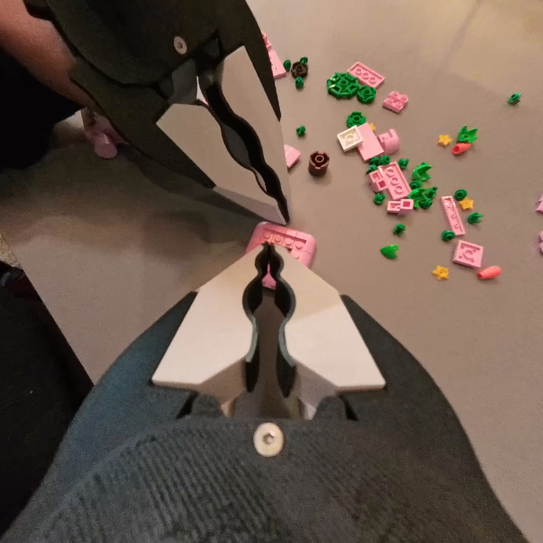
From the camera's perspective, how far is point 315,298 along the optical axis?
0.093 metres

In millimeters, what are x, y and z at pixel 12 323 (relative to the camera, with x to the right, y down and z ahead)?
(-183, 36, 174)

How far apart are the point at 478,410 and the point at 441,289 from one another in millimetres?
75

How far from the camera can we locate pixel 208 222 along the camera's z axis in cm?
19.3

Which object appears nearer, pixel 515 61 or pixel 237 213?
pixel 237 213

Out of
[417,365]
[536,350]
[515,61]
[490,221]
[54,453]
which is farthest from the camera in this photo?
[515,61]

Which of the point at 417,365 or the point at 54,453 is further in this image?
the point at 54,453

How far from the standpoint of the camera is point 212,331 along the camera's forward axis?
79 millimetres

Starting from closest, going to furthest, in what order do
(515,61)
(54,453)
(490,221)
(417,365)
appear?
(417,365)
(54,453)
(490,221)
(515,61)

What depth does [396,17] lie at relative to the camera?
9.78 inches

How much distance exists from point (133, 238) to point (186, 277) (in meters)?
0.055

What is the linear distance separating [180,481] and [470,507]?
0.163 feet

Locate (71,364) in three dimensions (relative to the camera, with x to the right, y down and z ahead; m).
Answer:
(-0.139, 0.064, 0.171)

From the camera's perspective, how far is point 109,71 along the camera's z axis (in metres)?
0.099

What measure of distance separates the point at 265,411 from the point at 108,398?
11.6 centimetres

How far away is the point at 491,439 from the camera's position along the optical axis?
147 millimetres

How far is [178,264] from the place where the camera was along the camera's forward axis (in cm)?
18.4

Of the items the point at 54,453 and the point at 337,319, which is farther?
the point at 54,453

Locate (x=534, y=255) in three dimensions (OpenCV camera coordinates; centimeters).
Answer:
(18.5, -1.1, 17.6)

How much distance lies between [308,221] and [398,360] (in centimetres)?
13.6

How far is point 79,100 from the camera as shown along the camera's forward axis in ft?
0.478

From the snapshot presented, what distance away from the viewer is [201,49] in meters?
0.117

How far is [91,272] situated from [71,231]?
0.137 feet
